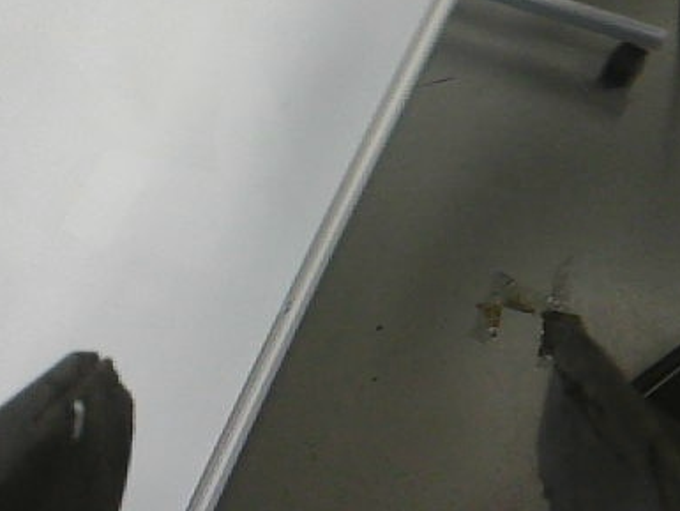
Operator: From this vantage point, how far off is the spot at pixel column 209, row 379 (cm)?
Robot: 44.7 centimetres
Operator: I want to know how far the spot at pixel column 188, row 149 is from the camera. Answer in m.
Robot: 0.411 metres
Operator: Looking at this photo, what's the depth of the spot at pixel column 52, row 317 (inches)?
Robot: 14.7 inches
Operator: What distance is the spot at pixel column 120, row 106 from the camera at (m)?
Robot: 0.381 metres
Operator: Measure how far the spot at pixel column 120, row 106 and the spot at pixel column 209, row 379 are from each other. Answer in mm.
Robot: 148 millimetres
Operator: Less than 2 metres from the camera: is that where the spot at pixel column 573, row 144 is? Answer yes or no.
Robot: yes
